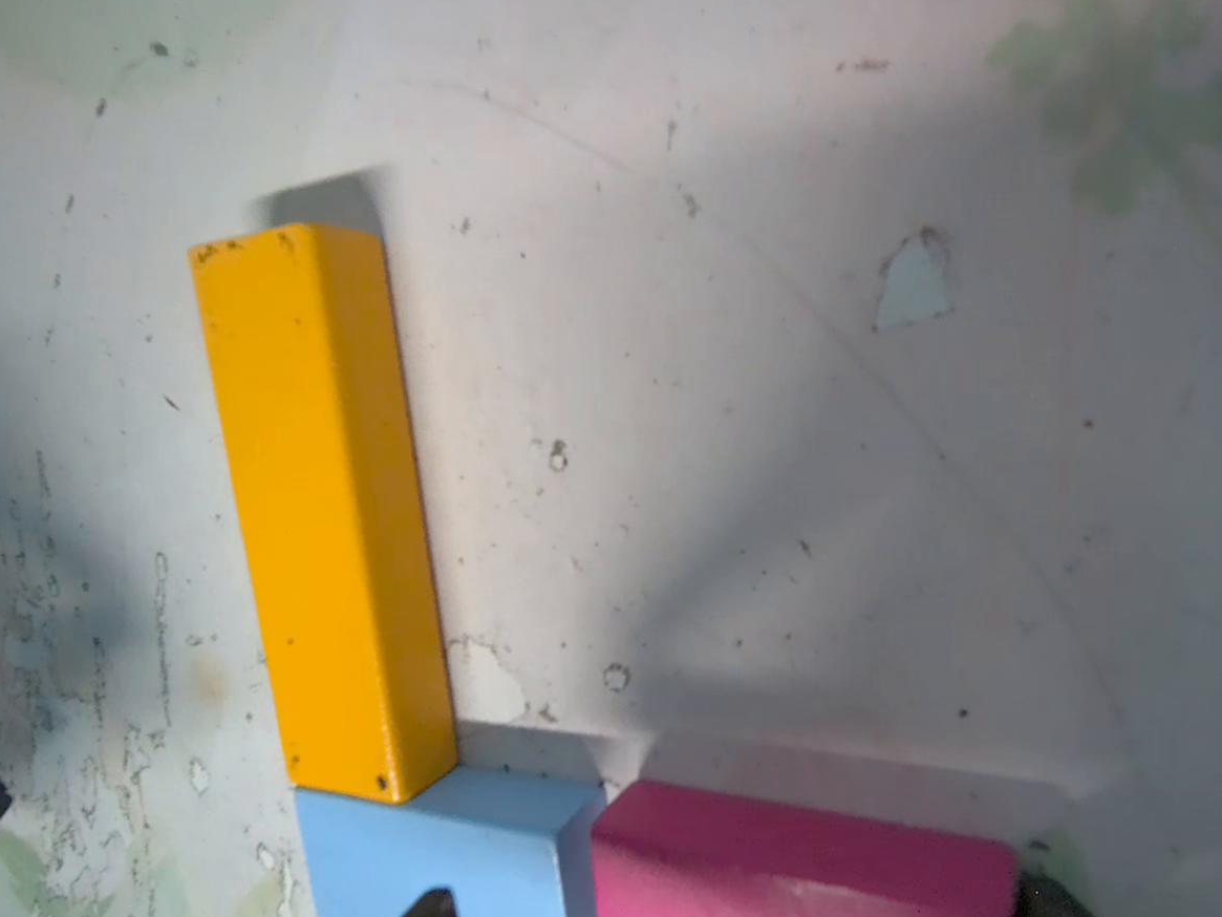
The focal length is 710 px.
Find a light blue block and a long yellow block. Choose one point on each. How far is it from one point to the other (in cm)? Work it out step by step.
Light blue block: at (491, 837), depth ≈ 11.5 cm
Long yellow block: at (287, 286), depth ≈ 10.9 cm
Difference across the image ≈ 8.7 cm
Depth difference = 11.5 - 10.9 = 0.6 cm
Distance = √(difference across the image² + depth difference²) = √(8.7² + 0.6²) = 8.7 cm
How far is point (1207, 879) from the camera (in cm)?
8.9
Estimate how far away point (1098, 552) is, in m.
0.087
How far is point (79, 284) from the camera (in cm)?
15.6
